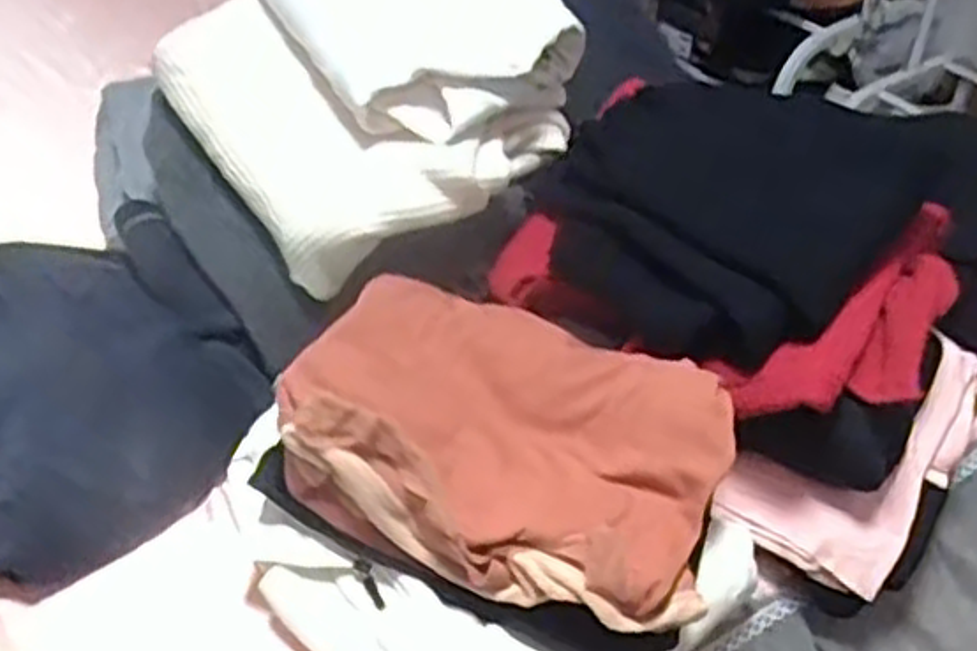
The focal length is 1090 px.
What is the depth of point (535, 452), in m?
0.673
